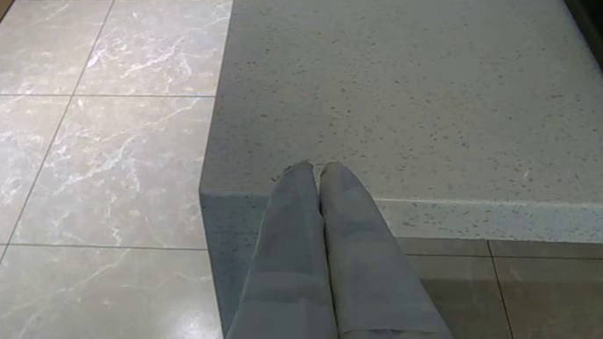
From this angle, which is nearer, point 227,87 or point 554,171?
point 554,171

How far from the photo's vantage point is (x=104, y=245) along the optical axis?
1371 millimetres

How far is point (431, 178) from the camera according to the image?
0.389 metres

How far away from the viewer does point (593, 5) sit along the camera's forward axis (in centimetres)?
52.2

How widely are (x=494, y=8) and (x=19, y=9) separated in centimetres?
211.7

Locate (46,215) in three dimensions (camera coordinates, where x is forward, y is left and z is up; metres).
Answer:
(1.436, 0.669, -0.120)

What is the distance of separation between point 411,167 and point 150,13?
197.9cm

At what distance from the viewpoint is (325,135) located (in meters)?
0.415

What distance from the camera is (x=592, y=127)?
434 mm

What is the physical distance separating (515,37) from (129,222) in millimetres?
1133

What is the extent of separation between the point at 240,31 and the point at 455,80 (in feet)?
0.620

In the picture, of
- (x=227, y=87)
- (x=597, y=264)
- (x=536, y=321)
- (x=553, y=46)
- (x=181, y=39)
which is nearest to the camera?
(x=227, y=87)

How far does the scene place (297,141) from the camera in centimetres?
41.0

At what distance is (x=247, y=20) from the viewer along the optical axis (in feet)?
1.718

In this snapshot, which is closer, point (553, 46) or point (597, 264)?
point (553, 46)

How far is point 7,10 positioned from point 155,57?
68.3 cm

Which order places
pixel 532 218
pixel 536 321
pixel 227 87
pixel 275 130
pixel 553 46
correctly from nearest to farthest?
pixel 532 218 < pixel 275 130 < pixel 227 87 < pixel 553 46 < pixel 536 321

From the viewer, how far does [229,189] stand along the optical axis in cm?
37.2

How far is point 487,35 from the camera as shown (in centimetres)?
51.8

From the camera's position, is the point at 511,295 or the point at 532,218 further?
the point at 511,295

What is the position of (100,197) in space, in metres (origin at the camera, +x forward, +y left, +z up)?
(1.483, 0.542, -0.077)

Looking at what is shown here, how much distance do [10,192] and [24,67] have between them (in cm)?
60.5

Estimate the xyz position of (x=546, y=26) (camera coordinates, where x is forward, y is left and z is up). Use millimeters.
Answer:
(528, -215, 125)
